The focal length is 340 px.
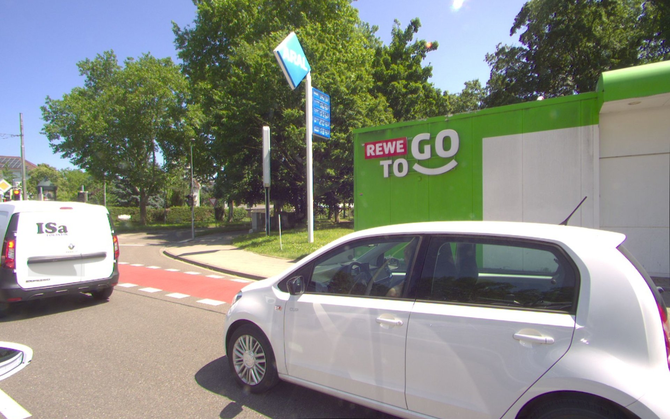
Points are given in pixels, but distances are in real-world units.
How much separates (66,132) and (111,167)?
228 inches

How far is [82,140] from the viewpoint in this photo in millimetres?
37260

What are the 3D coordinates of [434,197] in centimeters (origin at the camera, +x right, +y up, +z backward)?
(260, 47, -901)

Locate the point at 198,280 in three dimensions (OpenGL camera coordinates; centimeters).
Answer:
(-339, -153, -843)

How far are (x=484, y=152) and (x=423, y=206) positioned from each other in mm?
1969

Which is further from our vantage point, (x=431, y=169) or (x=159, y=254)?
(x=159, y=254)

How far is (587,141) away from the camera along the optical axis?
286 inches

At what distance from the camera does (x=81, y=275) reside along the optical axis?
226 inches

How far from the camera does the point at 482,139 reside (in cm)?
838

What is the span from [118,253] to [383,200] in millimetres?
6514

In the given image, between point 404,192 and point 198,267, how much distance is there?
261 inches

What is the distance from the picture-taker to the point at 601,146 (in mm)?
7259

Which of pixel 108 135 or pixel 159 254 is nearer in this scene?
pixel 159 254

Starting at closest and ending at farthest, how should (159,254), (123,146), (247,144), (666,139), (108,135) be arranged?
1. (666,139)
2. (159,254)
3. (247,144)
4. (108,135)
5. (123,146)

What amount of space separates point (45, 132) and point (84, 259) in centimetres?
3787

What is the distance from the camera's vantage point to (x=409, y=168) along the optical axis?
9.29 metres

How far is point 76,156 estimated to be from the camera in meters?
40.4

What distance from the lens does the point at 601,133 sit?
727cm

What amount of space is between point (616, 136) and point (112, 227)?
33.4 ft

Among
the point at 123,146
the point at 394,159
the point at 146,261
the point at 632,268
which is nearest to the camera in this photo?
the point at 632,268

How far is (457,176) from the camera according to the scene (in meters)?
8.69

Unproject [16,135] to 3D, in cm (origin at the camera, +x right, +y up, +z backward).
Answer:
(-2941, 715, -3162)

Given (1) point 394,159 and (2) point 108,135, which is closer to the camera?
(1) point 394,159
